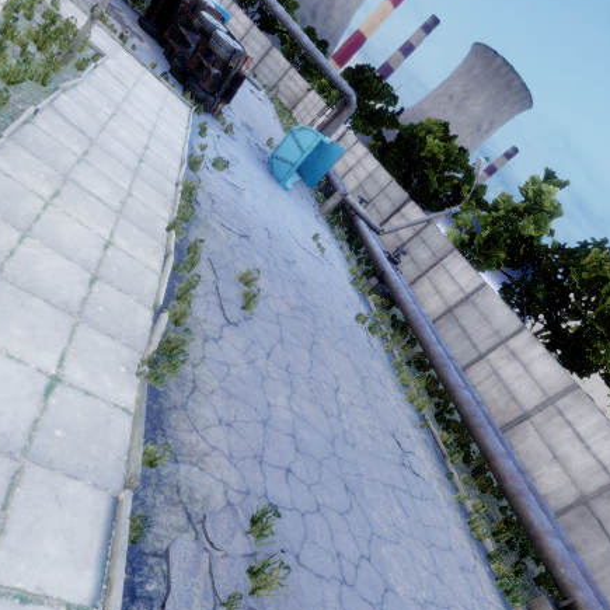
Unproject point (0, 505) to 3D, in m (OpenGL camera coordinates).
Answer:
(-2.42, -1.59, -3.46)

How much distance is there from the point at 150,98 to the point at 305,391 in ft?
35.6

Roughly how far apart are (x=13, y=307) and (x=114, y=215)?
327cm

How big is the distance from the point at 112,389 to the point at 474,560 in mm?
8440

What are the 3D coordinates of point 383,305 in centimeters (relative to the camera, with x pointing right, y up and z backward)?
(325, 3, -1918)

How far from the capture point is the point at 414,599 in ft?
23.1

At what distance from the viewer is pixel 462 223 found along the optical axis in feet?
98.1

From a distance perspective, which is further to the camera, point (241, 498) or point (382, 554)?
point (382, 554)

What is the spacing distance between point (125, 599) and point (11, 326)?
288cm

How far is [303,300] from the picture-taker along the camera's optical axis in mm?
12183

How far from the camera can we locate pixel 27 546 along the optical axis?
3.40 meters

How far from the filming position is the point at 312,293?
13.2m

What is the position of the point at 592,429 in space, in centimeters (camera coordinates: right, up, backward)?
(836, -362, -1377)

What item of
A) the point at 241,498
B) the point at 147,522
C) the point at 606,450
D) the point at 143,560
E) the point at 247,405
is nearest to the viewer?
the point at 143,560

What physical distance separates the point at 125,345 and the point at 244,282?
4284 mm

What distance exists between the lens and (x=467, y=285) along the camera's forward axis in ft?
65.1

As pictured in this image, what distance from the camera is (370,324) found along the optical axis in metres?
15.1

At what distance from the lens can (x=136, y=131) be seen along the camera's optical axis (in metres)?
11.0

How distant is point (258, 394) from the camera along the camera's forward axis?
7.41 m

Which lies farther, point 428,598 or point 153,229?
point 153,229

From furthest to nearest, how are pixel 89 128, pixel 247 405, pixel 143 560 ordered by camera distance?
pixel 89 128 > pixel 247 405 > pixel 143 560

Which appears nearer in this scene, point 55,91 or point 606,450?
point 55,91

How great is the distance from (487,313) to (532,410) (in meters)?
4.48
